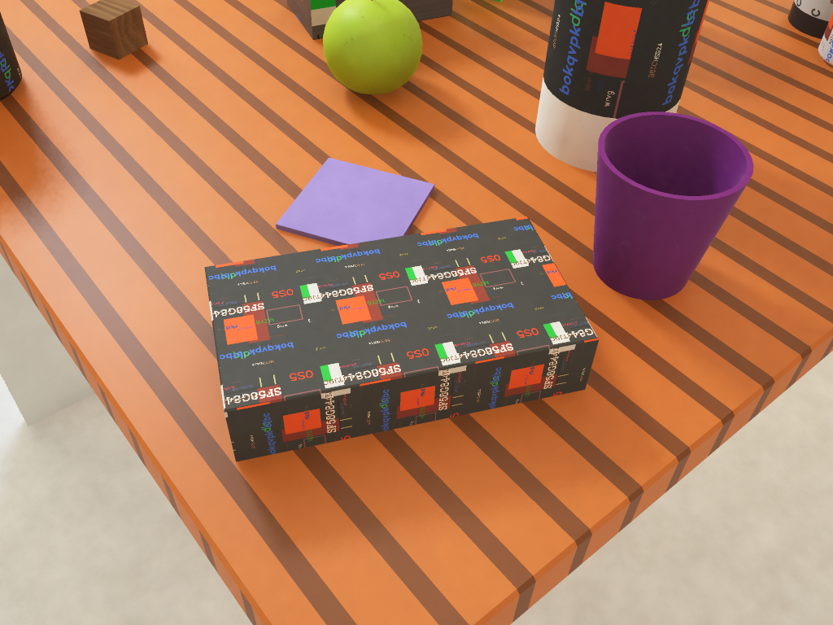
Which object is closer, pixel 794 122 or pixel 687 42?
pixel 687 42

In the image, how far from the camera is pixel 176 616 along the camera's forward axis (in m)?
1.24

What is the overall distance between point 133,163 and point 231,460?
0.24 meters

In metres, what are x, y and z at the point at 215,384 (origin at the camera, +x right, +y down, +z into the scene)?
(-0.096, 0.035, 0.388)

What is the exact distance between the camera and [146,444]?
1.190 feet

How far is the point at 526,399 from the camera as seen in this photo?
0.38m

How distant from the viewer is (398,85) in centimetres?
55.9

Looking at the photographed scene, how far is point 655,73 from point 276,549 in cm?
33.6

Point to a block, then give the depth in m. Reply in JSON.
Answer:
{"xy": [114, 28], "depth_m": 0.584}

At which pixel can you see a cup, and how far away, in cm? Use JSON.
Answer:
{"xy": [653, 223], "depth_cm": 39.0}

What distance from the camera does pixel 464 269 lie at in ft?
1.29

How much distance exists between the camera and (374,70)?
538 mm

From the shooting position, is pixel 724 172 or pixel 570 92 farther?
pixel 570 92

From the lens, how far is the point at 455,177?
20.06 inches

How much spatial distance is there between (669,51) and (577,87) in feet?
0.18

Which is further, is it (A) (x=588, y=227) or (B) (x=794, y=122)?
(B) (x=794, y=122)

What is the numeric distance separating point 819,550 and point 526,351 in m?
1.23

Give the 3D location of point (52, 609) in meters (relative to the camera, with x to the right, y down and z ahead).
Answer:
(-0.560, 0.457, 1.243)

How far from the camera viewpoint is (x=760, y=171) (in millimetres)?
523
